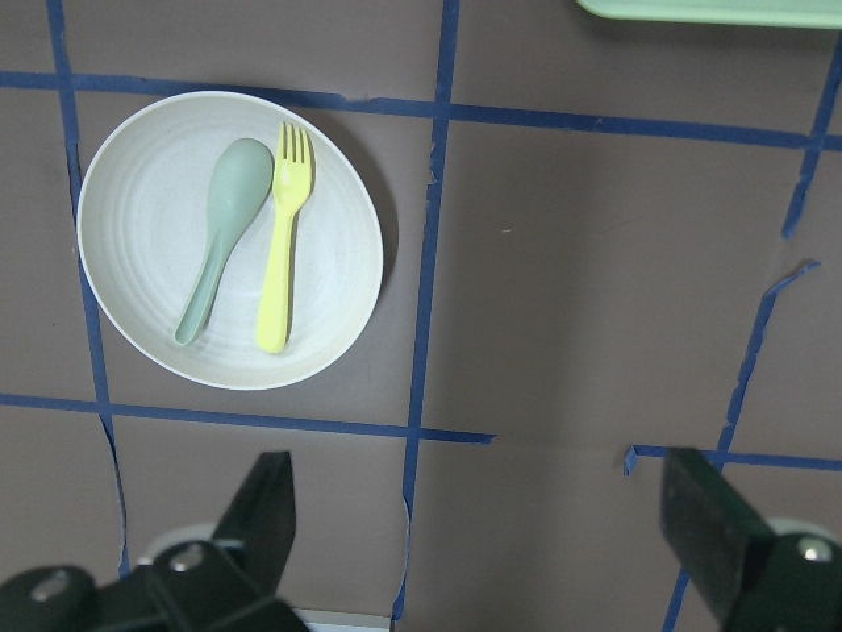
Q1. Do you know how wide the plate is in mm? Roughly is fine. Reply in plain English.
A1. The width of the plate is 198 mm.

Q2. what depth is the spoon at
Report lengths in mm. Roughly is fine. Reply in plain English.
A2. The depth of the spoon is 409 mm.

Q3. Need depth of the fork from the camera. Report lengths in mm. Roughly is fine. Reply in plain English.
A3. Relative to the camera, the fork sits at a depth of 409 mm.

